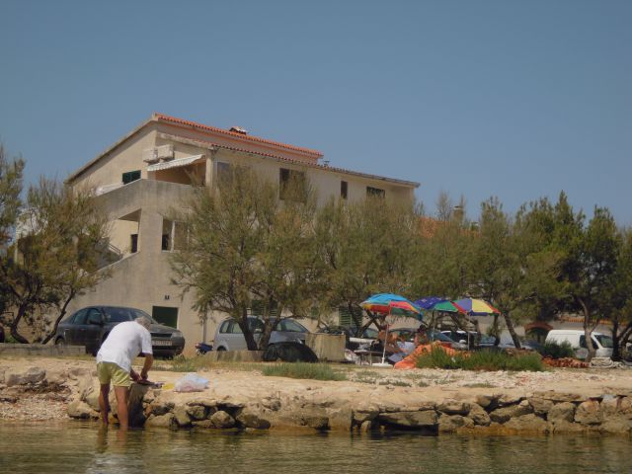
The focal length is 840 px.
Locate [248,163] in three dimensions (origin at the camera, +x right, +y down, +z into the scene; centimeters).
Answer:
(-312, -340, 3888)

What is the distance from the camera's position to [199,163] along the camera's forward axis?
39938 mm

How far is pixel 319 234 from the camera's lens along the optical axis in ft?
103

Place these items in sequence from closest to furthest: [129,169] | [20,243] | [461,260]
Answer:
[20,243]
[461,260]
[129,169]

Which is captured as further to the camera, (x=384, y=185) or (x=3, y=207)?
(x=384, y=185)

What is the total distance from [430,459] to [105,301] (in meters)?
23.8

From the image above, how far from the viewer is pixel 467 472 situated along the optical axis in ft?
36.2

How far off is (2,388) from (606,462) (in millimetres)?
10653

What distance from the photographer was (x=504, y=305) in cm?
3319

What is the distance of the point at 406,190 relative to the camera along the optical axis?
48.8m

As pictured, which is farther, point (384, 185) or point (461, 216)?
point (384, 185)

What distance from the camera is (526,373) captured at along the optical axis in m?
20.3

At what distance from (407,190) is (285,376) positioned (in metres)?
31.8

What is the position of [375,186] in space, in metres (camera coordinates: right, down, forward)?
(3.33, -2.84, 47.00)

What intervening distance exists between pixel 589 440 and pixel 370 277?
17.4 meters

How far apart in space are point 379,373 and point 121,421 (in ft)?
27.0

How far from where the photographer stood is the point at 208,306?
2866 cm

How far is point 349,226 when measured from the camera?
108 ft

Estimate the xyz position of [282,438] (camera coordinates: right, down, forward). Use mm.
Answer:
(-527, 3215, 13406)

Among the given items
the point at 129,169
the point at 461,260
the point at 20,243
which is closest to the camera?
the point at 20,243

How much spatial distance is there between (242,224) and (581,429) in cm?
1416

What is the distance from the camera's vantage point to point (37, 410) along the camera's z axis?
1509cm

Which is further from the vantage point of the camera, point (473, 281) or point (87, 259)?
point (473, 281)
